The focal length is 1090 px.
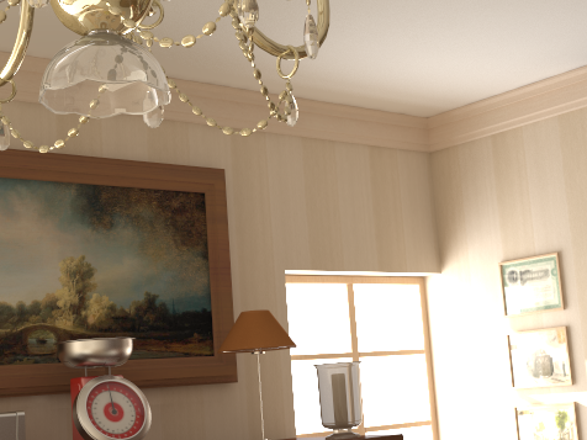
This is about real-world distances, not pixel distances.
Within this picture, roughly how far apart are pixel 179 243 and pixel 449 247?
1.19 meters

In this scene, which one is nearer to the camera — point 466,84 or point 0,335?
point 0,335

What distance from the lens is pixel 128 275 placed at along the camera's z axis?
3274mm

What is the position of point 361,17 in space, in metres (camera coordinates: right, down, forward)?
(0.19, -0.56, 3.02)

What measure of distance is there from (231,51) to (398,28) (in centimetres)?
50

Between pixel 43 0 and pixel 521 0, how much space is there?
96.4 inches

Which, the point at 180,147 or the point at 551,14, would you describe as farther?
the point at 180,147

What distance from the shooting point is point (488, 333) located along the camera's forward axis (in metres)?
3.96

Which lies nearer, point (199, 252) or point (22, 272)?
point (22, 272)

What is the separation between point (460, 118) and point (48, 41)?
1666mm

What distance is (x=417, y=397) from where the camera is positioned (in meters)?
4.23

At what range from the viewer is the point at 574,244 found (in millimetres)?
3686

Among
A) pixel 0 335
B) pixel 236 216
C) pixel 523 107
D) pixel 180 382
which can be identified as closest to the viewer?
pixel 0 335

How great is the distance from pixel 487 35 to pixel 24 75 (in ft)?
4.47

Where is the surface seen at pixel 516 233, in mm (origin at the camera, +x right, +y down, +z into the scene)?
(798, 49, 3886)

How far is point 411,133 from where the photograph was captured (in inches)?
164

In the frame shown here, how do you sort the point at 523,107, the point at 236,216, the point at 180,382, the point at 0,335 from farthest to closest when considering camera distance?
the point at 523,107, the point at 236,216, the point at 180,382, the point at 0,335

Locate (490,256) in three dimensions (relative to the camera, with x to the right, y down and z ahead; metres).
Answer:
(0.72, 0.14, 3.98)

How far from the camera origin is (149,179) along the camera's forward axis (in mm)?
3356

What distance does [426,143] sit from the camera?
4201 millimetres

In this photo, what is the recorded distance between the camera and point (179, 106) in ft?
11.5

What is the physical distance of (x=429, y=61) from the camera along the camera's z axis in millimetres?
3463

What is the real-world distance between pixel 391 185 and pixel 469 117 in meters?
0.39
